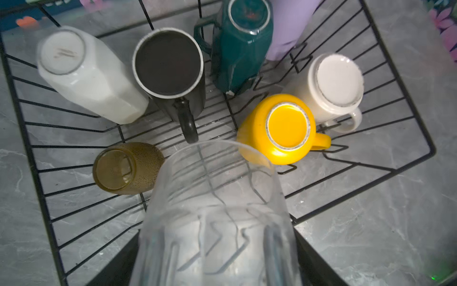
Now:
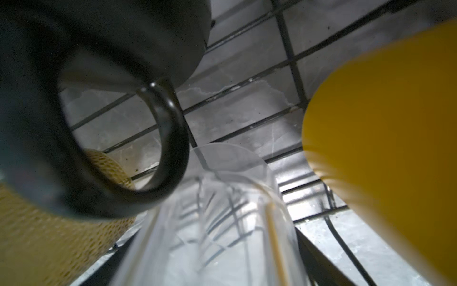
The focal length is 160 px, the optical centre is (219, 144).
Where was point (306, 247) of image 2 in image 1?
on the gripper
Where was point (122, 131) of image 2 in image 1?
[156, 140]
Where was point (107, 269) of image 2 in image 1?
on the gripper
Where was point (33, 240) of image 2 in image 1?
[144, 157]
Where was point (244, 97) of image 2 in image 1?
[214, 127]
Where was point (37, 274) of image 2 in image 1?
[144, 168]
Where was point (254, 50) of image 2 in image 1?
[218, 110]
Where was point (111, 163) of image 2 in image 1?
[156, 148]
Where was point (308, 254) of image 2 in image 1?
on the gripper
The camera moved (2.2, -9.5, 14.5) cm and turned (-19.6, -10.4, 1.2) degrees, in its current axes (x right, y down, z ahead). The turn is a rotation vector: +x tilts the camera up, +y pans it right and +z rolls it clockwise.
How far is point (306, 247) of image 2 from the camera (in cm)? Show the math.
Match in image 1: it moves with the camera, so can't triangulate
Depth by eye: about 7.3 cm
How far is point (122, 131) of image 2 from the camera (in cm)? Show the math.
Match in image 1: (156, 140)
Lens distortion: small
Without the rotation = (156, 140) rotated by (19.6, 10.4, -1.2) degrees = (184, 85)
Parallax in x = 184 - 122 = 62 px
Pixels from centre = 184 - 219 = -35 px
Depth = (focal length * move right - pixels from centre * move ahead) / parallax = (160 * 2.2 - (-35) * 14.5) / 62 = (352 - (-507.5)) / 62 = 859.5 / 62 = 13.9 cm
